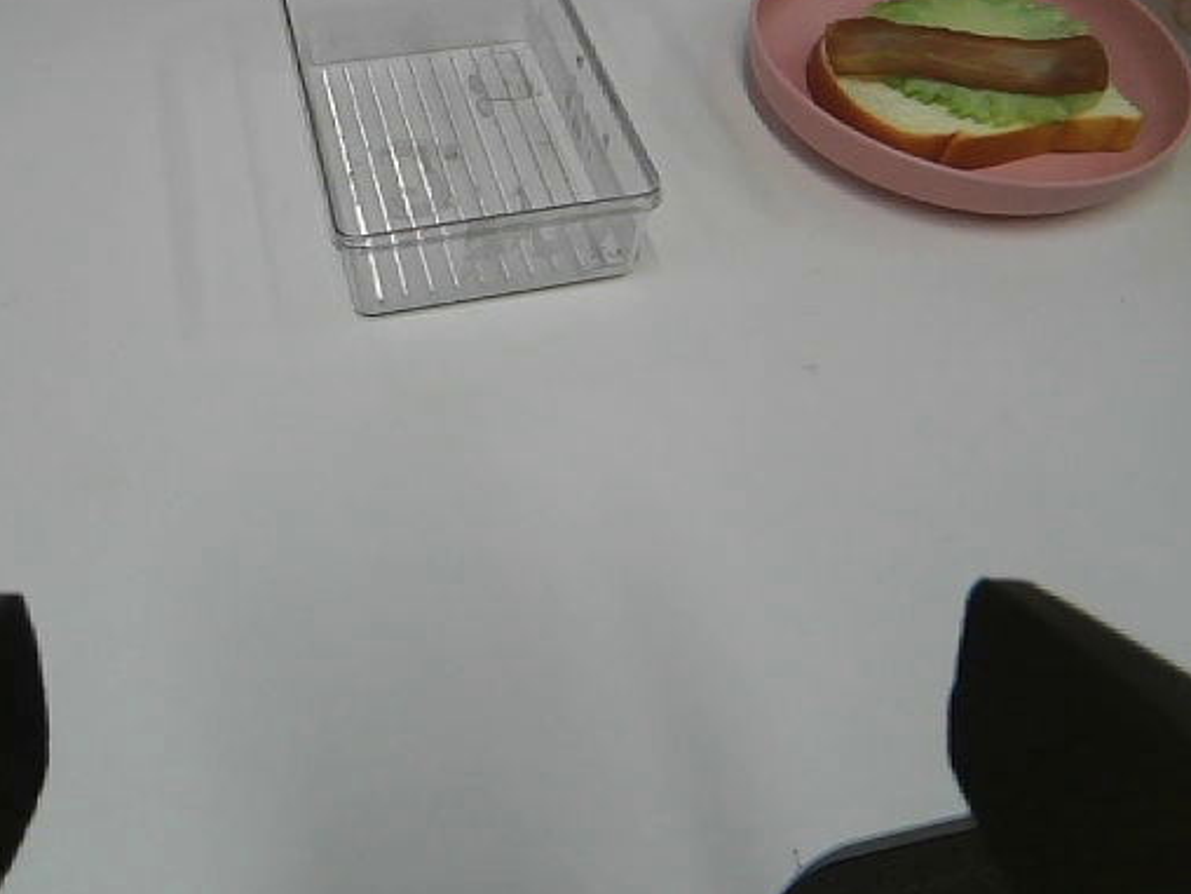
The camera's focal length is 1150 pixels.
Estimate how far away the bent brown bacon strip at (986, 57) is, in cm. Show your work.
Actual size ≈ 12.8 cm
Opposite edges: (827, 44), (1107, 68)
Size in the image = sqrt((1107 - 827)^2 + (68 - 44)^2) = 281 px
Distance = focal length * actual size / size in the image = 1150 * 12.8 / 281 = 52.4 cm
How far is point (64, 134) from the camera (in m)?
0.544
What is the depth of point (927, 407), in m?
0.456
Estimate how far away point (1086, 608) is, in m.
0.401
